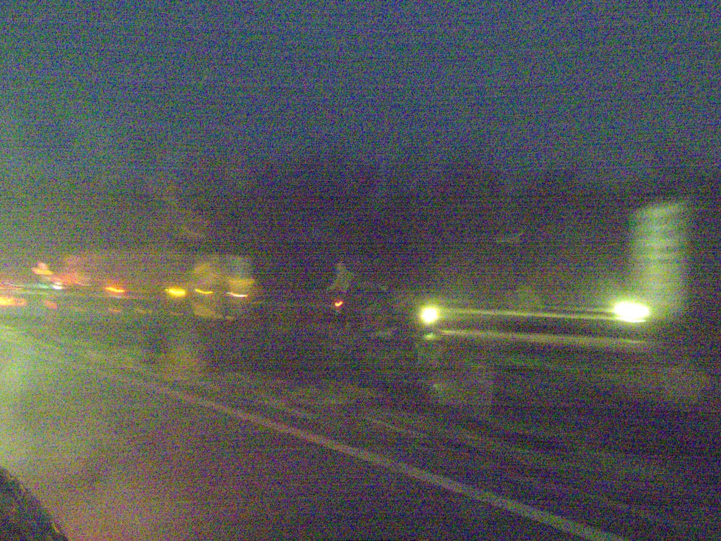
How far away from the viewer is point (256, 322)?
15114mm

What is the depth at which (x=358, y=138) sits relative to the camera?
7.03 ft

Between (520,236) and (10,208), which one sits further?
(10,208)

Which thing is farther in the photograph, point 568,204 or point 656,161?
point 568,204

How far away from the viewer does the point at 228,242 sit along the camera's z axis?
2781 inches

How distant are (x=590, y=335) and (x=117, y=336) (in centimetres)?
1481

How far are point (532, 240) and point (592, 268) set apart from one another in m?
8.02

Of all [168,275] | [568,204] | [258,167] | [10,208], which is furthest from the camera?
[10,208]

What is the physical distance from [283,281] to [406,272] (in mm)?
15027

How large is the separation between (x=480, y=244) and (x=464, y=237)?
13.2 m

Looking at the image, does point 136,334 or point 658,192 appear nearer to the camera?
point 658,192

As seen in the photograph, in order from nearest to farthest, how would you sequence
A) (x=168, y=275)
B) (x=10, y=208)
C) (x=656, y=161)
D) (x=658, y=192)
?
(x=658, y=192) < (x=168, y=275) < (x=656, y=161) < (x=10, y=208)

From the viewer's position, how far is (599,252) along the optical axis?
50.7 m

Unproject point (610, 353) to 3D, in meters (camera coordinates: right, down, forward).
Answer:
(7.55, 2.44, 13.38)

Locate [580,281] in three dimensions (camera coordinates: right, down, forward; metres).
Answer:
(22.95, 1.14, 46.24)

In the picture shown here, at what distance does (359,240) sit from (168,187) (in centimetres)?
2887

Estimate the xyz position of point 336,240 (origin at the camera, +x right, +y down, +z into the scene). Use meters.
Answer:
(-3.21, -3.85, 60.42)

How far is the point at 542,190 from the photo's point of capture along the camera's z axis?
208 feet

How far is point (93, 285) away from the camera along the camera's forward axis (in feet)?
131

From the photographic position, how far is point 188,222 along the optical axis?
2842 inches

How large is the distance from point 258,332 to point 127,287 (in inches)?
1111

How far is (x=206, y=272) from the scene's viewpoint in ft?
123

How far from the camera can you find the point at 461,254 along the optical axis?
207ft
